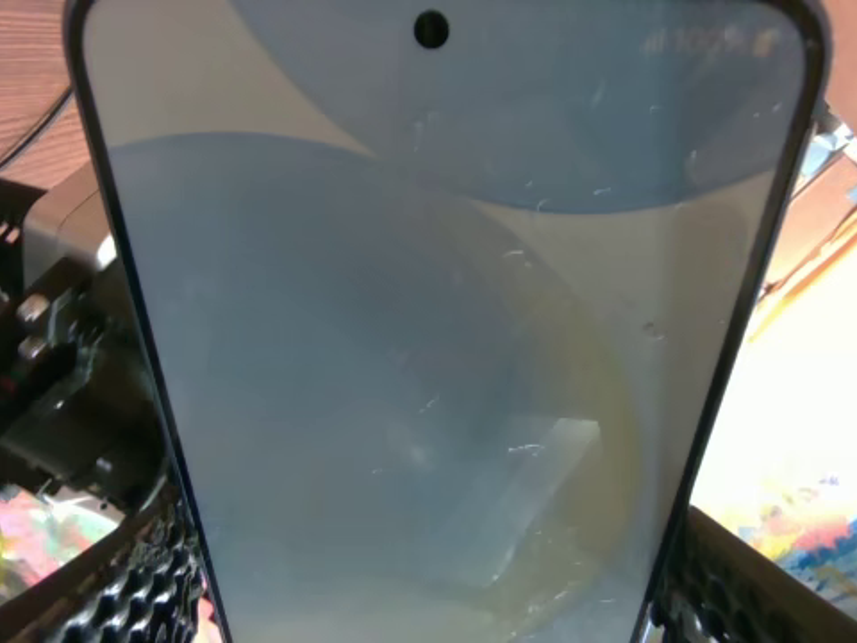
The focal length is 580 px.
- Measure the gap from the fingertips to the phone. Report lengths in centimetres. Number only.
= 5.7
